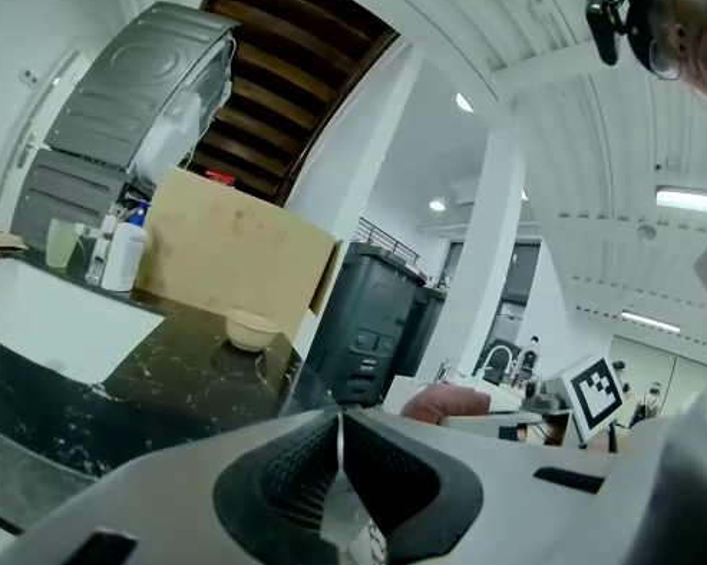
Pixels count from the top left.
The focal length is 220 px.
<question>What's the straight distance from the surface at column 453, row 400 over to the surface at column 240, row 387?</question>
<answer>Looks like 260 millimetres.</answer>
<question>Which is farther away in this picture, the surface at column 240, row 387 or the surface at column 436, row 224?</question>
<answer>The surface at column 436, row 224 lies farther out.</answer>
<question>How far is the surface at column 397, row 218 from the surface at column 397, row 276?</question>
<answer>About 5629 millimetres, straight-line.</answer>
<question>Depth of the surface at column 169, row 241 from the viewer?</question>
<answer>The depth is 442 millimetres.</answer>
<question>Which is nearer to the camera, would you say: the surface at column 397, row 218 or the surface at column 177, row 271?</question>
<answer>The surface at column 177, row 271.</answer>
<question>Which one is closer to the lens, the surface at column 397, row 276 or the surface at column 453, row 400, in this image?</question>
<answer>It's the surface at column 453, row 400.</answer>
